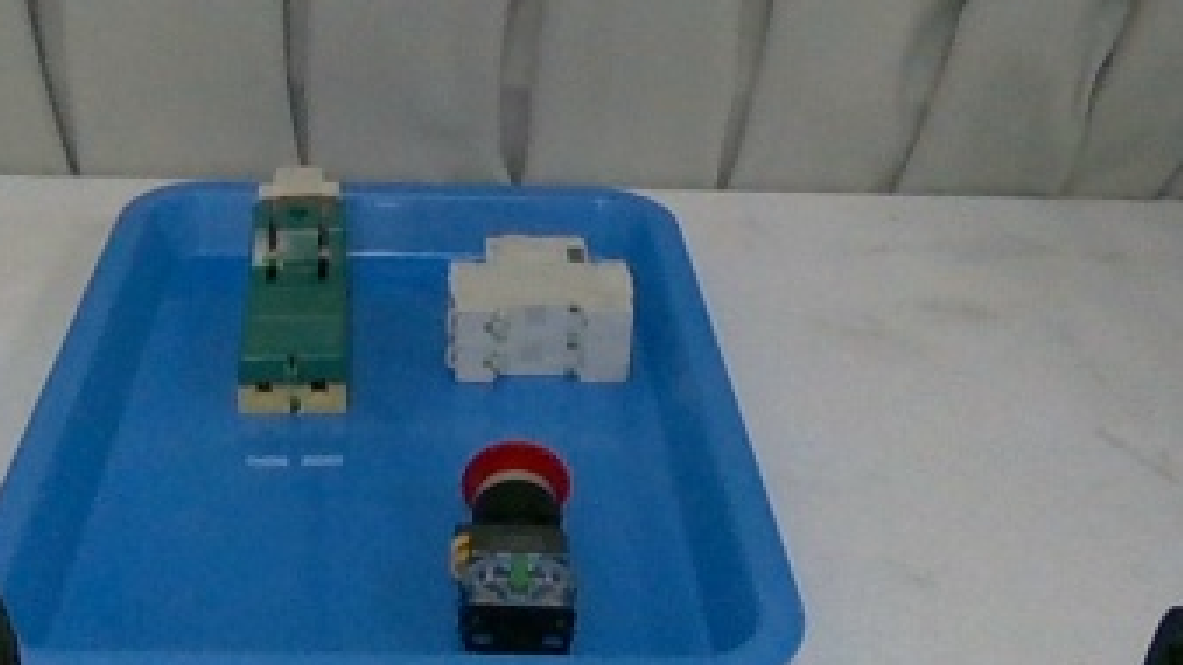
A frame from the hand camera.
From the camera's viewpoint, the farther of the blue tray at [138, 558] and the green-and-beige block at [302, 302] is the green-and-beige block.
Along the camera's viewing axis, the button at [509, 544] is 0.454 metres out.
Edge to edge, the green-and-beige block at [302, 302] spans 0.042 metres.
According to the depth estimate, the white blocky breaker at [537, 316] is 0.577 metres from the camera.
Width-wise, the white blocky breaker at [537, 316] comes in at 0.075 metres.
